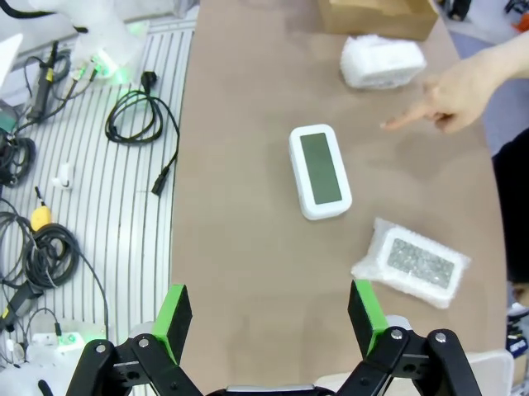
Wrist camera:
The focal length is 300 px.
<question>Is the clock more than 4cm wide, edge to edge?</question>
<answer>yes</answer>
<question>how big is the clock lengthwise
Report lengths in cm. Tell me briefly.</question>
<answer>That's around 14.1cm.</answer>
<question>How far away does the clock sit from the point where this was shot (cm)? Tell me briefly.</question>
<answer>42.5cm from the camera.</answer>
